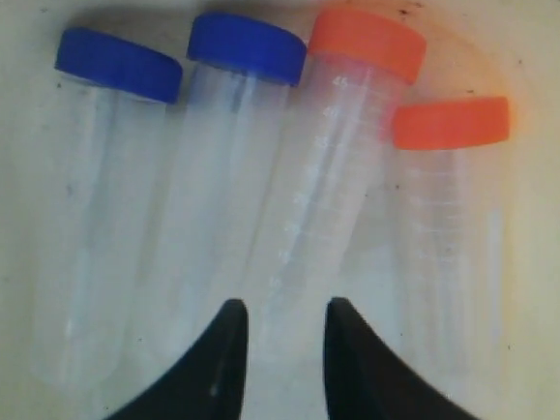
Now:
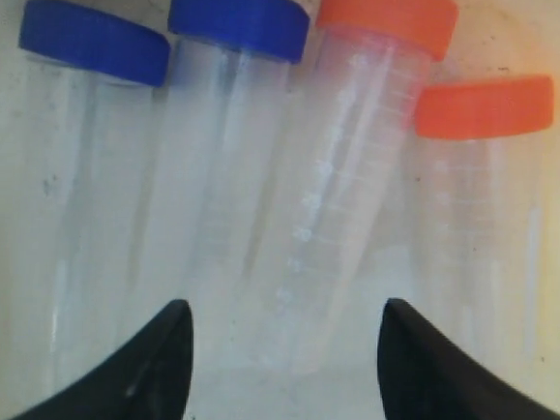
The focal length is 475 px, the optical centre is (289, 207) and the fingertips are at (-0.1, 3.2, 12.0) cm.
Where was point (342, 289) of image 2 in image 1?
[329, 279]
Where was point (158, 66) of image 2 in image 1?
[172, 86]
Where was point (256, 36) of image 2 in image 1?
[261, 62]
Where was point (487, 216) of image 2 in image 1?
[456, 216]
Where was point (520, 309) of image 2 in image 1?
[487, 301]
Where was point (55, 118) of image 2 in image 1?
[81, 131]
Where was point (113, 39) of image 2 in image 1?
[137, 63]
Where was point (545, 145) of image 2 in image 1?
[505, 155]
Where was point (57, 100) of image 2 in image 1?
[84, 115]
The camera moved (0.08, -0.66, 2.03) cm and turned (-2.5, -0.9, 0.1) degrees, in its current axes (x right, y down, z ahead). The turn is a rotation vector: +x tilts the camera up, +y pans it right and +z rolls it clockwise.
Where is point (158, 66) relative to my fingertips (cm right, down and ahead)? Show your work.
Match in image 1: (172, 86)
Lens distortion: small
With the camera's turn undone = (172, 86) rotated by (2.5, 0.9, -0.1) degrees = (178, 64)
Parallax in x = 178 − 158 = 20 px
Pixels from centre = 178 − 289 = -111 px
Depth = (focal length × move right − pixels from centre × move ahead) / parallax = (475 × 0.08 − (-111) × 2.03) / 20 = (38 − (-225.33)) / 20 = 263.33 / 20 = 13.2 cm
Right of the camera = (x − centre x) × depth / focal length = (158 − 289) × 13.2 / 475 = -3.6 cm
Down from the camera = (y − centre y) × depth / focal length = (66 − 207) × 13.2 / 475 = -3.9 cm
From the fingertips = (right, down, depth) − fingertips = (-3.6, -3.9, 13.2) − (-0.1, 3.2, 12.0) = (-3.5, -7.1, 1.2) cm
Between the fingers? no
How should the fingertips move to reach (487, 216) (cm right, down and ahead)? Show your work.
Match in image 1: (456, 216)
Lens distortion: small
With the camera's turn undone = (456, 216) rotated by (2.5, 0.9, -0.1) degrees = (464, 195)
Parallax in x = 464 − 487 = -23 px
Pixels from centre = 464 − 289 = 175 px
Depth = (focal length × move right − pixels from centre × move ahead) / parallax = (475 × 0.08 − 175 × 2.03) / (-23) = (38 − 355.25) / (-23) = -317.25 / (-23) = 13.8 cm
Right of the camera = (x − centre x) × depth / focal length = (487 − 289) × 13.8 / 475 = 5.8 cm
Down from the camera = (y − centre y) × depth / focal length = (216 − 207) × 13.8 / 475 = 0.3 cm
From the fingertips = (right, down, depth) − fingertips = (5.8, 0.3, 13.8) − (-0.1, 3.2, 12.0) = (5.9, -2.9, 1.8) cm
Between the fingers? no
